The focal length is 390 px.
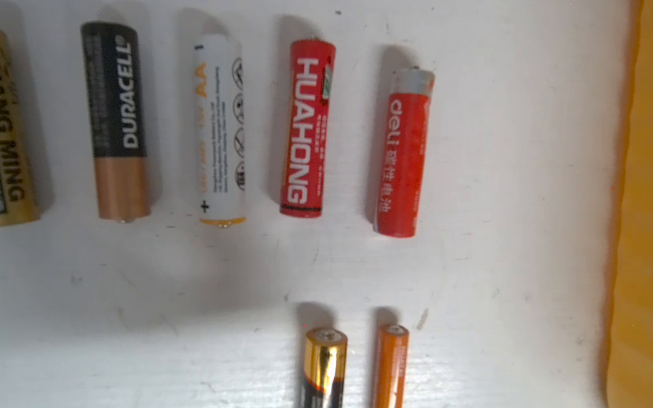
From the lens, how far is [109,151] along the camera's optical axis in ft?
0.327

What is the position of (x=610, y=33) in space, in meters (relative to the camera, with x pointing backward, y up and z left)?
(-0.145, 0.054, -0.097)

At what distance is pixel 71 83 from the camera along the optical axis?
0.108m

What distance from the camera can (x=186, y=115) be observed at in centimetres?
11.6

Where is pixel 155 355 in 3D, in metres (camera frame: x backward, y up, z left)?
(-0.119, -0.046, 0.056)

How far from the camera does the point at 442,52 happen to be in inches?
5.19

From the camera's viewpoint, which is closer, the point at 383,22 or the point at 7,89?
the point at 7,89

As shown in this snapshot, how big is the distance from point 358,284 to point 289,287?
0.024 m

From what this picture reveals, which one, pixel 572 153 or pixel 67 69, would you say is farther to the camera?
pixel 572 153

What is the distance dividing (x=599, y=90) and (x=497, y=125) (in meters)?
0.041

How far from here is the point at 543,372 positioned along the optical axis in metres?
0.154

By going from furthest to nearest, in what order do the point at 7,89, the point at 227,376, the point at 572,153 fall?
1. the point at 572,153
2. the point at 227,376
3. the point at 7,89

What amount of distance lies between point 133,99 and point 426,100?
82mm

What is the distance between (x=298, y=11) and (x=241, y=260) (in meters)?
0.073

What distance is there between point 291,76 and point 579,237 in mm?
121

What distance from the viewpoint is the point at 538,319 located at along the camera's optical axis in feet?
0.494

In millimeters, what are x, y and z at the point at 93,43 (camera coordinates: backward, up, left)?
(-97, 37, 59)

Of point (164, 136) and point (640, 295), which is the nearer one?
point (164, 136)

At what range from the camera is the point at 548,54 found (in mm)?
140

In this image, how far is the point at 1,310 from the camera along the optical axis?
0.107 metres

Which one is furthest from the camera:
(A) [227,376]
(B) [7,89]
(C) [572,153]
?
(C) [572,153]

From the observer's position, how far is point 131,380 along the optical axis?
118 mm

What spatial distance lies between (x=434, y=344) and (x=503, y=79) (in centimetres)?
9.0
